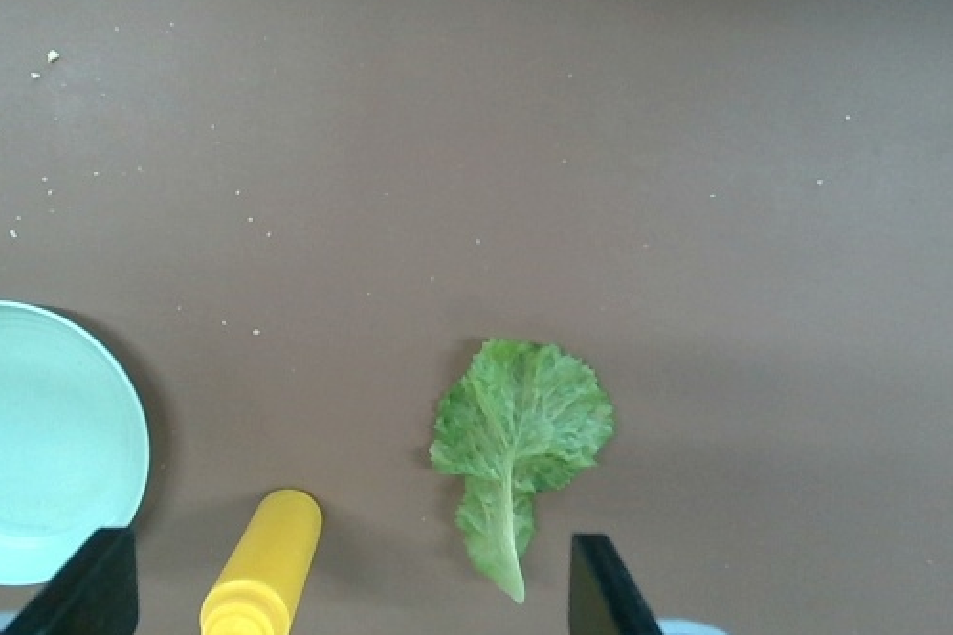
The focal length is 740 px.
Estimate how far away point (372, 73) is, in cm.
48.8
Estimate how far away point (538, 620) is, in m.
0.531
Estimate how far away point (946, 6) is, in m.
0.478
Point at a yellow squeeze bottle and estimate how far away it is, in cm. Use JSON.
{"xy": [247, 611], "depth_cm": 37.2}
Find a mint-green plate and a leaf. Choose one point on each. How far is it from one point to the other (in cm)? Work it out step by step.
Mint-green plate: pixel (2, 438), depth ≈ 51.7 cm
Leaf: pixel (525, 421), depth ≈ 49.5 cm
Gap in the image plane ≈ 36.3 cm
Depth gap = 51.7 − 49.5 = 2.2 cm
Total distance = √(gap in the image plane² + depth gap²) = √(36.3² + 2.2²) = 36.4 cm
